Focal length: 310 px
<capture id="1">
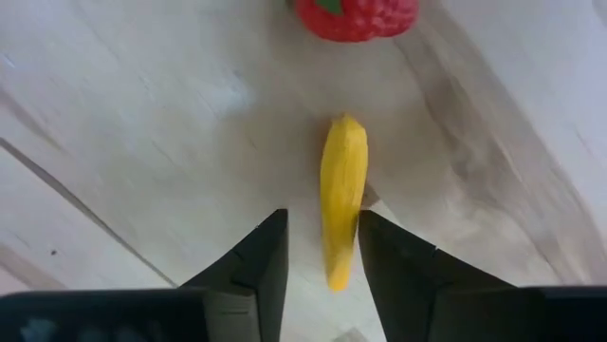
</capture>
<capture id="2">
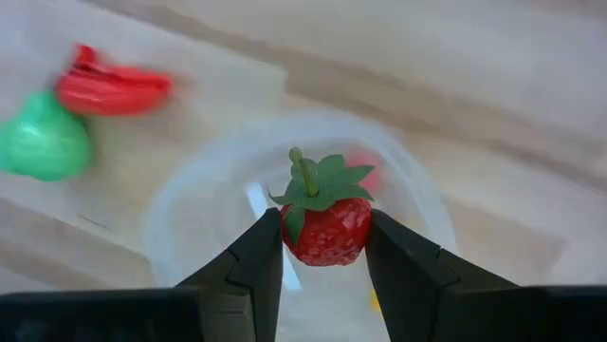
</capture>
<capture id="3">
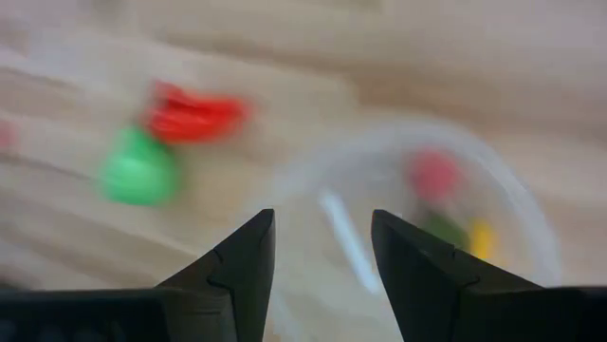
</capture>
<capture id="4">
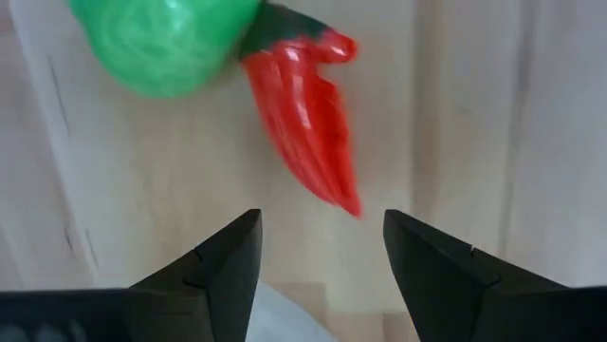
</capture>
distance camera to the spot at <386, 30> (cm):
12.9
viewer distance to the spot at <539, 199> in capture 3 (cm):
18.6
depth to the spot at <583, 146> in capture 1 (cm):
11.3
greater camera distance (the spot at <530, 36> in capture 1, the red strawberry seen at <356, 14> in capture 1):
spot at <530, 36> in capture 1
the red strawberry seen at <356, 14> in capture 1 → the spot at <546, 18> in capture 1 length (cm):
7.1
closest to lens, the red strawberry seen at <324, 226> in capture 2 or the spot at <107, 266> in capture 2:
red strawberry seen at <324, 226> in capture 2
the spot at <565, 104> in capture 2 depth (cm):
16.7
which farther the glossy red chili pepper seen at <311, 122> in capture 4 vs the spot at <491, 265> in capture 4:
glossy red chili pepper seen at <311, 122> in capture 4
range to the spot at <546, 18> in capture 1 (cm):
9.8
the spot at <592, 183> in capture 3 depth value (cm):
17.6
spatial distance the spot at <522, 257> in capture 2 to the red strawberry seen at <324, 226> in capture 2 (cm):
17.3
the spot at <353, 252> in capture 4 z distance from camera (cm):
15.8
